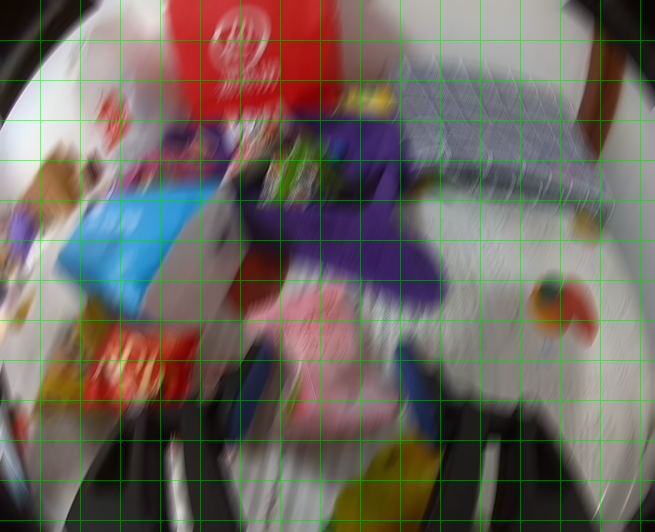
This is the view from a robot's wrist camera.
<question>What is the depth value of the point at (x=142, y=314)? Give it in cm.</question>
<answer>8.5 centimetres.</answer>
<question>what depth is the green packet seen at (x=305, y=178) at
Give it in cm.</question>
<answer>15.5 centimetres.</answer>
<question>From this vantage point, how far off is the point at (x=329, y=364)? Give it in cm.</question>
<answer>9.8 centimetres.</answer>
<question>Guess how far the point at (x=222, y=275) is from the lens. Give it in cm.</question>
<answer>14.2 centimetres.</answer>
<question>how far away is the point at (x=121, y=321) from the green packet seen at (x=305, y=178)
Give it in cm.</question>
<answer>13.8 centimetres.</answer>
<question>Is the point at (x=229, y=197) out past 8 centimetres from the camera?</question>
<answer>Yep.</answer>
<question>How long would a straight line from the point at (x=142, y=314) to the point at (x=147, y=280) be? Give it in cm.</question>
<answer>1.5 centimetres.</answer>
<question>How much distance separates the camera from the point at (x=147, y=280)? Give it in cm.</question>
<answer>8.9 centimetres.</answer>
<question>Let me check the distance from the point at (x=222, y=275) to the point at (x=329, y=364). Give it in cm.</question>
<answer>8.7 centimetres.</answer>
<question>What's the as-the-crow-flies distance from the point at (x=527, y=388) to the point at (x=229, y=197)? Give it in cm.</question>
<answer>20.5 centimetres.</answer>
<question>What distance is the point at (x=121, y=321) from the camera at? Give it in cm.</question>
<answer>9.1 centimetres.</answer>
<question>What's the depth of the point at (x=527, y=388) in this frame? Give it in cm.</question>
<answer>10.0 centimetres.</answer>
